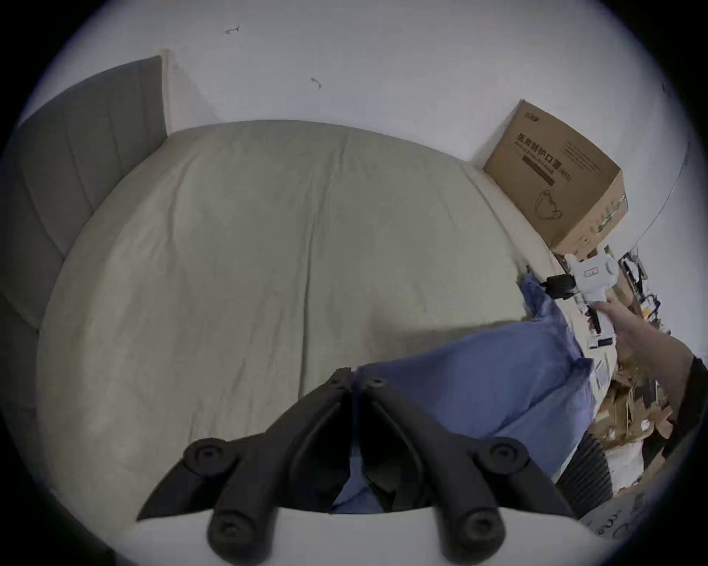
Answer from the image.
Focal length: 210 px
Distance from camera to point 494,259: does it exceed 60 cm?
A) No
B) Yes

A

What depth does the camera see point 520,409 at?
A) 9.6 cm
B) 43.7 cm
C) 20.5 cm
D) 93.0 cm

C

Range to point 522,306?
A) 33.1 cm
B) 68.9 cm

A

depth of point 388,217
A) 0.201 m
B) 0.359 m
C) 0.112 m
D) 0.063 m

B

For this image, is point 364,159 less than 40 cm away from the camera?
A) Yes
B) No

B

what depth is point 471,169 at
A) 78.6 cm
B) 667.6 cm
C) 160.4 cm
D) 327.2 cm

A

